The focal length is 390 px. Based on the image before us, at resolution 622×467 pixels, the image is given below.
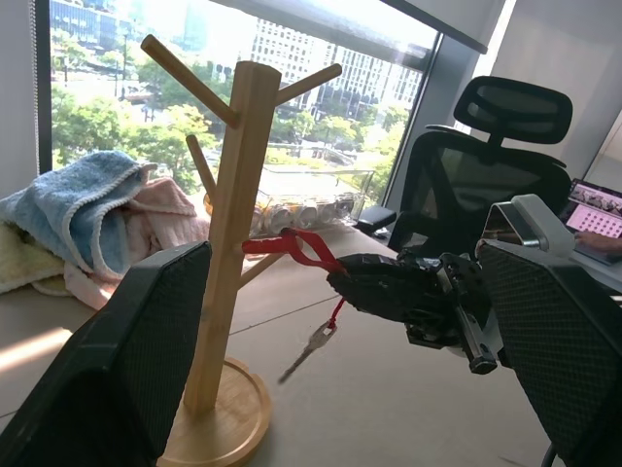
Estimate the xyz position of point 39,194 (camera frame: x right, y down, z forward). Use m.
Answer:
(-0.319, -0.048, 0.445)

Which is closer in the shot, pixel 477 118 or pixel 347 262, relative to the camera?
pixel 347 262

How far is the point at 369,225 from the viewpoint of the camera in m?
0.999

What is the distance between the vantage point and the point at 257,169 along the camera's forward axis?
0.237 metres

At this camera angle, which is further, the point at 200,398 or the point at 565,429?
the point at 200,398

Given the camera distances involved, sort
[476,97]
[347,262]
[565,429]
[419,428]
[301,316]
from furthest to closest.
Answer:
[476,97]
[301,316]
[419,428]
[347,262]
[565,429]

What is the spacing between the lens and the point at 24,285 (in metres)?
0.428

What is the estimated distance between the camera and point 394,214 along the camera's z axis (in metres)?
1.053

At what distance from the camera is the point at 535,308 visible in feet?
0.252

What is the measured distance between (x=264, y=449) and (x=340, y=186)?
57.7 centimetres

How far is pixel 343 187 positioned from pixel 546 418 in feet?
2.449

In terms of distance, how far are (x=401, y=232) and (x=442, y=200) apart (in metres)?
0.165

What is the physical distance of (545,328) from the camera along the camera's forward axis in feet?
0.239

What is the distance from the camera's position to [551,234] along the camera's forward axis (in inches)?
8.68

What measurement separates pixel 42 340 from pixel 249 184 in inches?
11.21

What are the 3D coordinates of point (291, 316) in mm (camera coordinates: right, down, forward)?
(-26, 104, 491)

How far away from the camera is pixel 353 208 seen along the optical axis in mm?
807

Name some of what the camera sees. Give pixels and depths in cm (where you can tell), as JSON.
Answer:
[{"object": "silver key", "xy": [311, 341]}, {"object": "office chair", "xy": [491, 161], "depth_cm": 114.6}]
